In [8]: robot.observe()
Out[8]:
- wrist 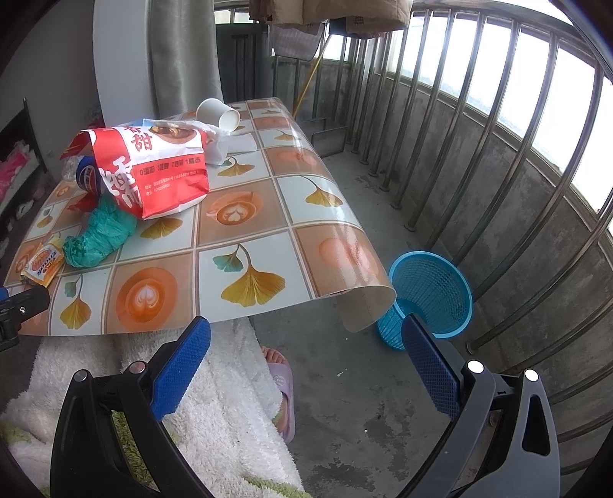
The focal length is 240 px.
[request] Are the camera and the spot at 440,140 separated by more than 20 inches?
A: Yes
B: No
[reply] A
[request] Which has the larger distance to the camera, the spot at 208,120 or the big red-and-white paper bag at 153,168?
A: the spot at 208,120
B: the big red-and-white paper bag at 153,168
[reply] A
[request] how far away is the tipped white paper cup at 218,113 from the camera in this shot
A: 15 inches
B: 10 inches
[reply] A
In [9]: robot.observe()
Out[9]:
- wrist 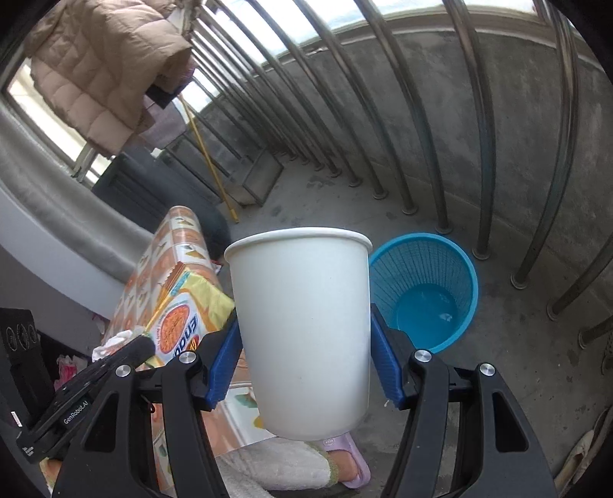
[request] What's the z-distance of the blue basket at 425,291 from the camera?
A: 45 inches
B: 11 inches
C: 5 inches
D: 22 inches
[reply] D
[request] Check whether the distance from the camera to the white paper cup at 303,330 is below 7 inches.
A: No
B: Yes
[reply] B
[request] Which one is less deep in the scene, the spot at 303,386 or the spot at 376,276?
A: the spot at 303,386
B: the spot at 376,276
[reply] A
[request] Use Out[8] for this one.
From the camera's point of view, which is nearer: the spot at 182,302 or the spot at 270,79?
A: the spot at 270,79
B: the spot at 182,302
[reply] B
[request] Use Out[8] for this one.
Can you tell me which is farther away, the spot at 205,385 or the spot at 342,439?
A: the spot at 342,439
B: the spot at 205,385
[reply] A
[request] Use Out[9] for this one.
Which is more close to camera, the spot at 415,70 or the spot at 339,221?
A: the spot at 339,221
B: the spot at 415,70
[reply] B
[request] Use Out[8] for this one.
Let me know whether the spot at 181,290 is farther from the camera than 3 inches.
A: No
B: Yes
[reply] B
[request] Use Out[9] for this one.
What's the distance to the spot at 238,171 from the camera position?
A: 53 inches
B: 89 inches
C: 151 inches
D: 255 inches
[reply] A
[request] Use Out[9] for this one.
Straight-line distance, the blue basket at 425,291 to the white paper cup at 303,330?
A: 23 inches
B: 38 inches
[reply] A
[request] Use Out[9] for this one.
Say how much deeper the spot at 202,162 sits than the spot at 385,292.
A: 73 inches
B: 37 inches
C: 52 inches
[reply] B
